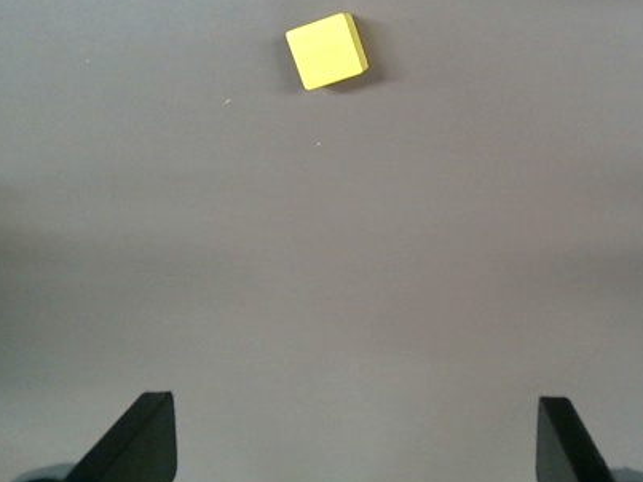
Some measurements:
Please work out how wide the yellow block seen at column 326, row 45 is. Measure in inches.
~2.1 inches
